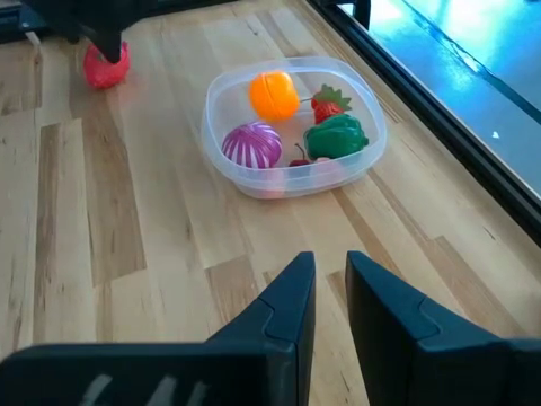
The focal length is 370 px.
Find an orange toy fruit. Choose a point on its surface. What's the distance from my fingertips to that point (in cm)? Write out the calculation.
Where the fingertips would meet: at (337, 269), depth ≈ 10.9 cm
Orange toy fruit: at (272, 90), depth ≈ 37.3 cm
Ahead = object depth - fingertip depth = 37.3 - 10.9 = 26.4 cm
Right of the fingertips ≈ -4.1 cm
Down from the fingertips ≈ -13.6 cm
Straight-line distance = sqrt(ahead^2 + right^2 + down^2) = sqrt(26.4^2 + (-4.1)^2 + (-13.6)^2) = 30.0 cm
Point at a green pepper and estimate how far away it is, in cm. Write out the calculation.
Position in the image: (336, 140)
Edges: (306, 147), (361, 128)
Size in pixels = sqrt((361 - 306)^2 + (147 - 128)^2) = 58 px
Physical size ≈ 5.6 cm
Distance from the camera = focal length * physical size / size in pixels = 370 * 5.6 / 58 = 35.7 cm
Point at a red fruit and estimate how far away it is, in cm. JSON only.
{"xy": [106, 73], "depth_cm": 43.7}
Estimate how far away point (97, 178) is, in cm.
36.6
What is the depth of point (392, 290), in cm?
7.9
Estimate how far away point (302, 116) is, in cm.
42.0
